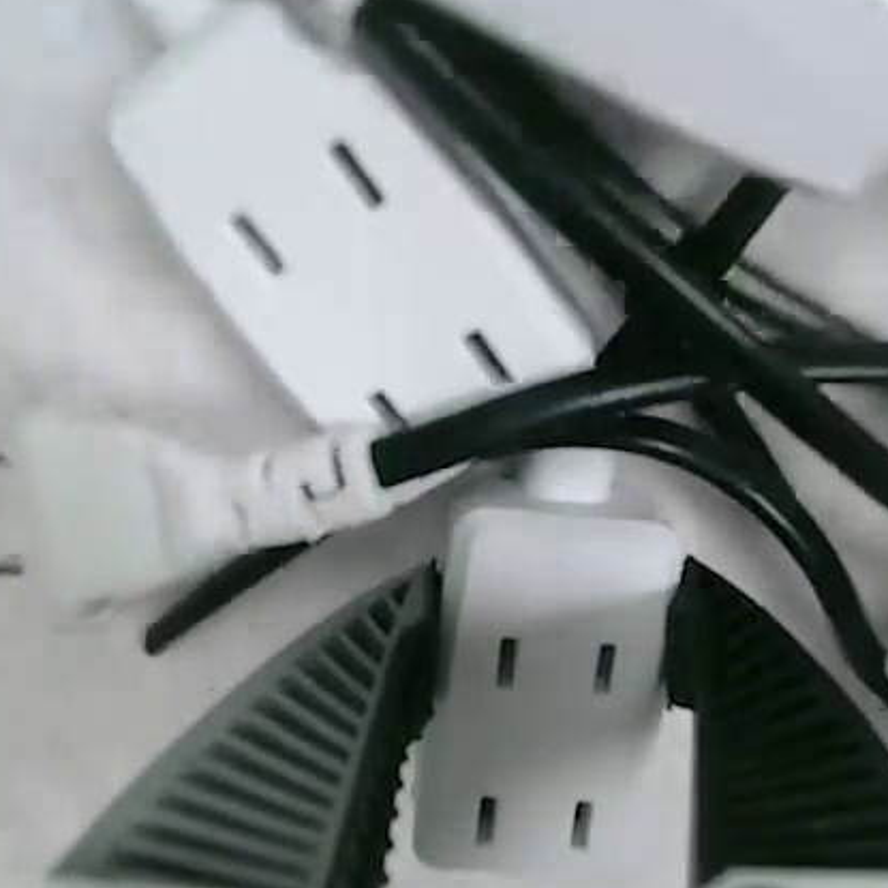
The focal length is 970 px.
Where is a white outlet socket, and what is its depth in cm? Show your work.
Pixel: (544, 758)
Edge pixels: (443, 682), (666, 709)
Apparent size = sqrt((666 - 443)**2 + (709 - 682)**2) = 225 px
Actual size ~ 2.8 cm
Depth = focal length * actual size / apparent size = 970 * 2.8 / 225 = 12.1 cm
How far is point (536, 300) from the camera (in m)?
0.11
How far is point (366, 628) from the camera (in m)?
0.11
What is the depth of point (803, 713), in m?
0.10
